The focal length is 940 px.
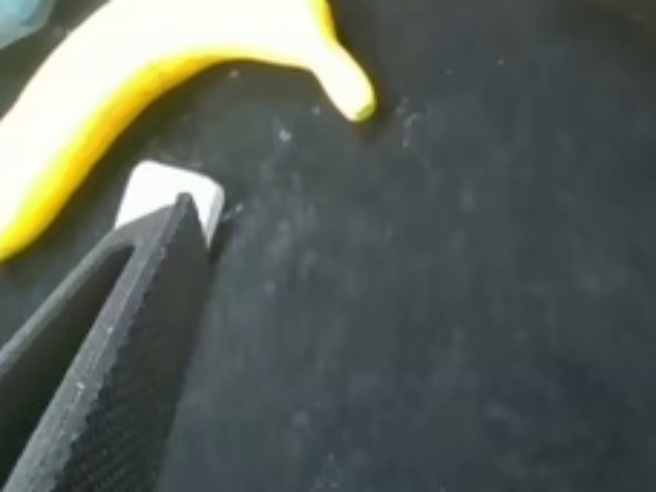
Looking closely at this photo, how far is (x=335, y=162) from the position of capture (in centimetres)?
34.5

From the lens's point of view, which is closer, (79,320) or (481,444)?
(79,320)

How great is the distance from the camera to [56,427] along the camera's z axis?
0.092 metres

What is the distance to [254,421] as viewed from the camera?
337mm

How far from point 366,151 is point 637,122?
98 millimetres

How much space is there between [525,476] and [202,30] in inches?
7.77

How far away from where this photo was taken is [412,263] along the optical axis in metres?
0.320

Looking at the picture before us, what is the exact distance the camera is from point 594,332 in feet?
0.927

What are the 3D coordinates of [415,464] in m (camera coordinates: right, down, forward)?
(0.029, 0.072, 0.303)

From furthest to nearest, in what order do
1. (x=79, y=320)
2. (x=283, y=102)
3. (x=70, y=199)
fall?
(x=70, y=199) > (x=283, y=102) > (x=79, y=320)

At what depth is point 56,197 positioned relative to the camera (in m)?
0.390

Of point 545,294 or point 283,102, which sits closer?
point 545,294

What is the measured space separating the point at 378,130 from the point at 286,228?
0.161 feet

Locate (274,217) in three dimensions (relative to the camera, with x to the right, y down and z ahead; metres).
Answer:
(-0.018, -0.010, 0.353)

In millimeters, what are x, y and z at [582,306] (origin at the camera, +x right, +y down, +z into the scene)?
(80, 19, 286)

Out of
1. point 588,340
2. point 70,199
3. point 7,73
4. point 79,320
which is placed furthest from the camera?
point 7,73

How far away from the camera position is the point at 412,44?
0.340 metres

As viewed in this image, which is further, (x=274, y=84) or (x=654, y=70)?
(x=274, y=84)

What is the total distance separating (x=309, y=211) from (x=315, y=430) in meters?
0.079

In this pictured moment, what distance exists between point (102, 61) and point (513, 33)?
0.514 feet

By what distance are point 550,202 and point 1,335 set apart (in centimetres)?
23.6

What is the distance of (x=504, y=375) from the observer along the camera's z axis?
294 millimetres

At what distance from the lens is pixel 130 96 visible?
375 millimetres
